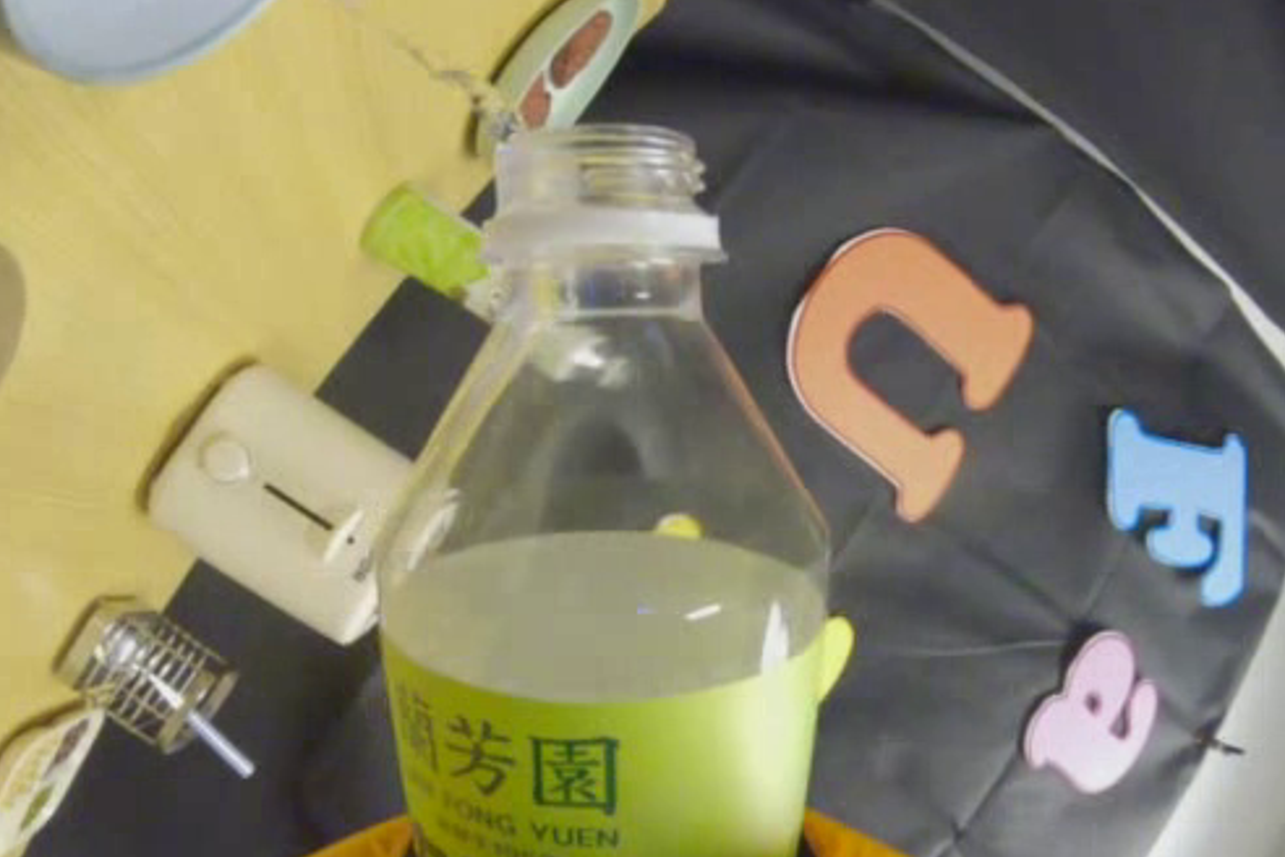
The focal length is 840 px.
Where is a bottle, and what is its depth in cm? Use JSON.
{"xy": [602, 555], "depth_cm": 9.2}
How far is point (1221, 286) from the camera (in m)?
1.058
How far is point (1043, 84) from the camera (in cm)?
91.6
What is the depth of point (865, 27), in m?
0.895
